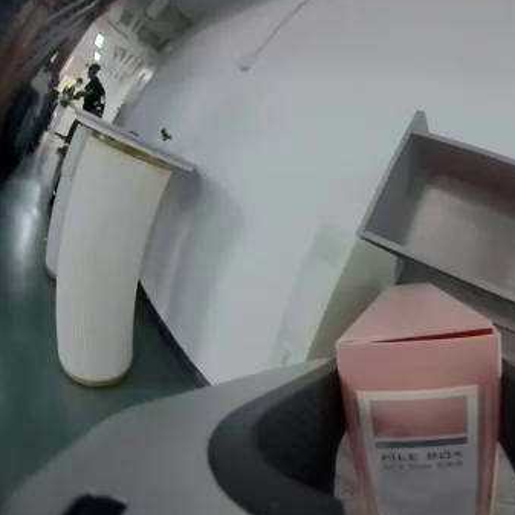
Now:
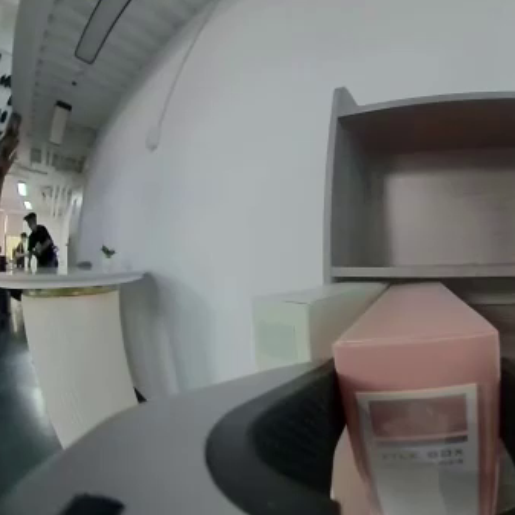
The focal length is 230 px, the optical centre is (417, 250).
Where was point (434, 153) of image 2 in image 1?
[468, 184]
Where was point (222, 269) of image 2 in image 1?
[269, 196]
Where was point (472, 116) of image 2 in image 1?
[502, 172]
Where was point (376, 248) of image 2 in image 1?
[400, 230]
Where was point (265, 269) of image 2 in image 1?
[306, 211]
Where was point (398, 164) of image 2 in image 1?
[438, 181]
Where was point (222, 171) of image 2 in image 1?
[302, 121]
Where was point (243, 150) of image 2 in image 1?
[327, 113]
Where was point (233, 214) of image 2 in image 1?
[298, 159]
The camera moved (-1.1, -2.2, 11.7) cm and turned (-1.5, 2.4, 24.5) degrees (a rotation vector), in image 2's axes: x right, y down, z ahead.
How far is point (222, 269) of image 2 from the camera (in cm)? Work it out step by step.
In image 1: (269, 196)
Lens distortion: too large to triangulate
Depth by eye ≈ 47.8 cm
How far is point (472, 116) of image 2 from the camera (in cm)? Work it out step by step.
In image 1: (502, 172)
Lens distortion: too large to triangulate
Depth by eye ≈ 28.4 cm
